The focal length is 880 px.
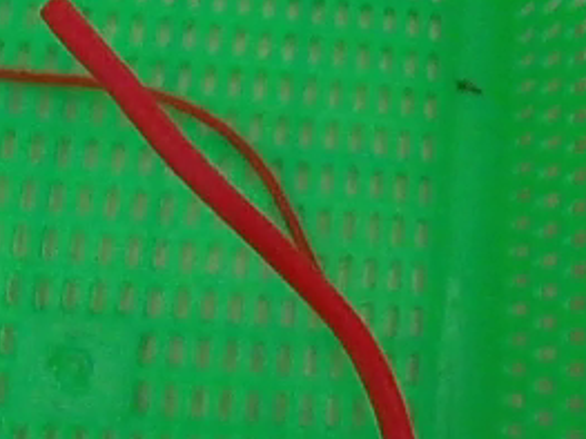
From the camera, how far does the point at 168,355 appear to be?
0.720 feet

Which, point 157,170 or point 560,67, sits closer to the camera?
point 560,67

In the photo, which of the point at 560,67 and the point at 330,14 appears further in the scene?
the point at 330,14

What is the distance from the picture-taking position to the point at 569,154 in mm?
194

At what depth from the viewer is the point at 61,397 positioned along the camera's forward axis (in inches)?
8.50

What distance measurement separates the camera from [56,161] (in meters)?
0.226

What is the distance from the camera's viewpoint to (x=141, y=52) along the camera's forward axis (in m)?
0.232

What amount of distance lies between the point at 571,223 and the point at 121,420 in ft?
0.379

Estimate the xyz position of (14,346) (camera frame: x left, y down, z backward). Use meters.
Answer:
(0.066, 0.030, -0.217)

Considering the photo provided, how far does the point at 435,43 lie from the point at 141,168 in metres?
0.086

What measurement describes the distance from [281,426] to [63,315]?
0.059 m

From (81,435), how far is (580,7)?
0.506 ft

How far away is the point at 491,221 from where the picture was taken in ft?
0.727

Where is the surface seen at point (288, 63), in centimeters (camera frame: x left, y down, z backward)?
(0.1, -4.2, -23.4)

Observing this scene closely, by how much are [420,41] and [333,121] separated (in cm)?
3.4

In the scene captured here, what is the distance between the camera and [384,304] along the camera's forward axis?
0.737 feet

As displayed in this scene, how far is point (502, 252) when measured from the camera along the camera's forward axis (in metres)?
0.214

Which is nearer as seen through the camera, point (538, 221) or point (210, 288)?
point (538, 221)

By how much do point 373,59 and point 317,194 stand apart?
0.134 ft

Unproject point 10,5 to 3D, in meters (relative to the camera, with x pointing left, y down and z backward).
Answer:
(0.072, -0.055, -0.232)

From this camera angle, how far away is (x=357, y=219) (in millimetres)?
228
